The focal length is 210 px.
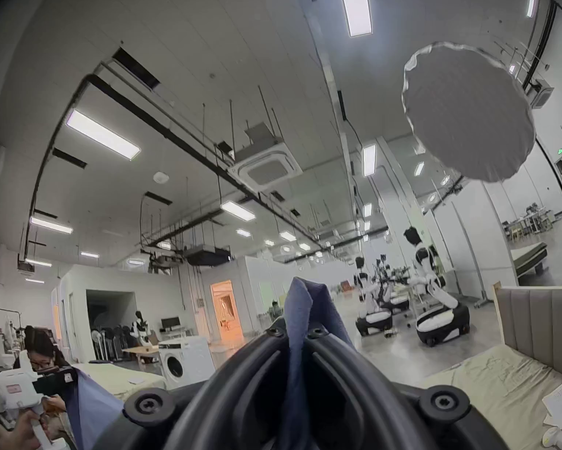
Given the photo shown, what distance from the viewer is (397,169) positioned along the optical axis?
6.011m

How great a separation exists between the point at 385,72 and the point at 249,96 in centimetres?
338.2

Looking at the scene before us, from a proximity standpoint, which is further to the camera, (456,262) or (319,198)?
(319,198)

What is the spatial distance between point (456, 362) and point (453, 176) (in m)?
9.103

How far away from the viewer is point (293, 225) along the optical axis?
809.3cm

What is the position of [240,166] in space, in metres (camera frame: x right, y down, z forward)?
(-0.670, -0.960, 3.292)

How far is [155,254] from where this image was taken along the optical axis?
7186 mm

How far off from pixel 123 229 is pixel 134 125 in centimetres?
584.5

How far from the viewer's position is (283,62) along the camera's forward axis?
344.6 cm

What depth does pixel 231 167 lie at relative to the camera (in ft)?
10.896

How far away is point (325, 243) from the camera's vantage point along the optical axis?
30.202 feet

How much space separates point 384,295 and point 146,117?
6.010 meters

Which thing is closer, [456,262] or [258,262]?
[456,262]

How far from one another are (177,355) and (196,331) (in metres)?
5.746

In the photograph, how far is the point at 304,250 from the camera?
9.252 meters

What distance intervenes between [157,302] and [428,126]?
8.682m

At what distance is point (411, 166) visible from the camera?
23.296 feet

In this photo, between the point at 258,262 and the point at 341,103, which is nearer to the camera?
the point at 341,103

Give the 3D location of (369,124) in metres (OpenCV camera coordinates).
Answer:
(2.732, -3.182, 5.683)

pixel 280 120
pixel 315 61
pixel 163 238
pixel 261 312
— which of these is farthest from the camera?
pixel 261 312

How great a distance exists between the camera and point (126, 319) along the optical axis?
220.36 inches

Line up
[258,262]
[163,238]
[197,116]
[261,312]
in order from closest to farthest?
[197,116] < [163,238] < [261,312] < [258,262]

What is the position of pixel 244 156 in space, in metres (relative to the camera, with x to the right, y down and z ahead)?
(-0.610, -1.123, 3.293)
